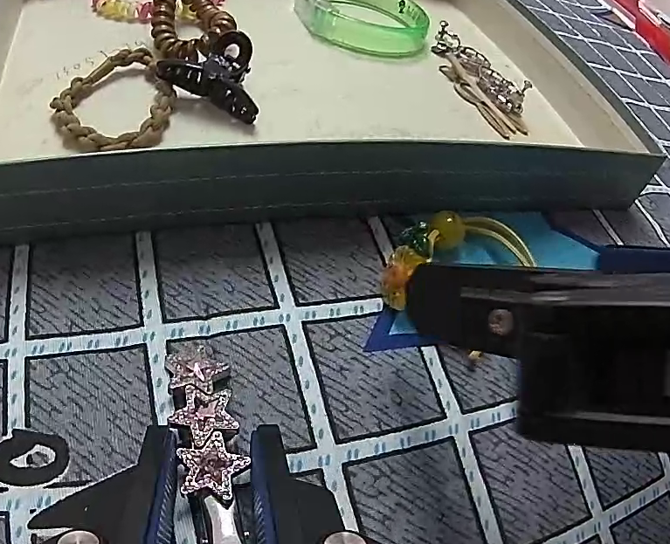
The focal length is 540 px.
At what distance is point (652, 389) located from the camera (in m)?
0.075

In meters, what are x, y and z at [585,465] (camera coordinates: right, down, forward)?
(0.081, 0.057, 0.148)

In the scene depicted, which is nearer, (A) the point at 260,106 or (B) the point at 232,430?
(B) the point at 232,430

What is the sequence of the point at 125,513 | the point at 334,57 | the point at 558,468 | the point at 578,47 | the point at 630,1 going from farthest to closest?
the point at 630,1, the point at 578,47, the point at 334,57, the point at 558,468, the point at 125,513

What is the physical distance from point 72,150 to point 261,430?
12.5 centimetres

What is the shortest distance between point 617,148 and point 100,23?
266 millimetres

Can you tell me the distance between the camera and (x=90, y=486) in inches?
4.32

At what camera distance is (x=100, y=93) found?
19.6 cm

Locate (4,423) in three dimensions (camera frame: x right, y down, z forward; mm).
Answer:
(-82, 38, 114)

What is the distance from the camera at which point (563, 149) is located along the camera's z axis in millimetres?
185

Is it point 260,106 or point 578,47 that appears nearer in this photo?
point 260,106

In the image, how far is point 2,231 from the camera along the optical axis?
140mm

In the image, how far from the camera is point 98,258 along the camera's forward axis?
0.497 feet

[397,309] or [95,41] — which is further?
[95,41]

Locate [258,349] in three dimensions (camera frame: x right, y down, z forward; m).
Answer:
(-0.021, 0.021, 0.145)

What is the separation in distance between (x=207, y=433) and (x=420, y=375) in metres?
0.063

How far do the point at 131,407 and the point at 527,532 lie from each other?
4.46 inches

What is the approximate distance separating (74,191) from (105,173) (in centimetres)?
1.1

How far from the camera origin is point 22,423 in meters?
0.115

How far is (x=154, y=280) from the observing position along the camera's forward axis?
0.497 feet

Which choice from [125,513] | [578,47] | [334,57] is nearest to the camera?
[125,513]

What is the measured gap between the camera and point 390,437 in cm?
14.0

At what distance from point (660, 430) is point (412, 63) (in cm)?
23.1
